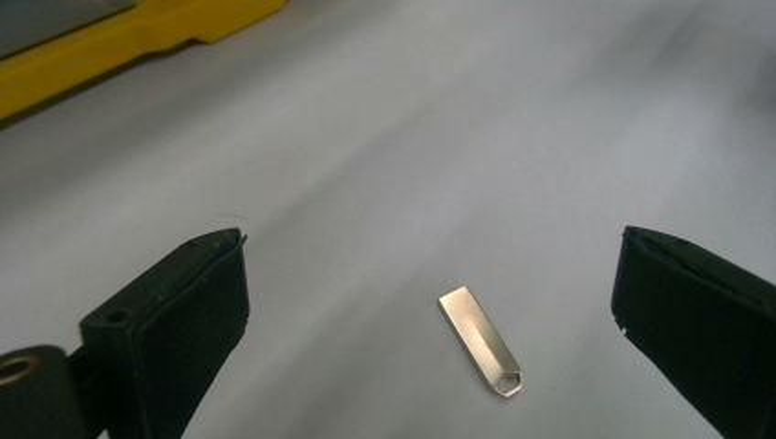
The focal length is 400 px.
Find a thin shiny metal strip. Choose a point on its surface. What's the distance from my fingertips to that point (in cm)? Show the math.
Where the fingertips would meet: at (422, 246), depth ≈ 11.4 cm
Thin shiny metal strip: at (500, 370), depth ≈ 12.9 cm
Ahead = object depth − fingertip depth = 12.9 − 11.4 = 1.5 cm
Right of the fingertips ≈ 2.7 cm
Down from the fingertips ≈ 4.2 cm
Straight-line distance = √(ahead² + right² + down²) = √(1.5² + 2.7² + 4.2²) = 5.2 cm
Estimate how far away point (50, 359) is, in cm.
5.2
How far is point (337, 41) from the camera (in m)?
0.22
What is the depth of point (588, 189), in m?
0.17
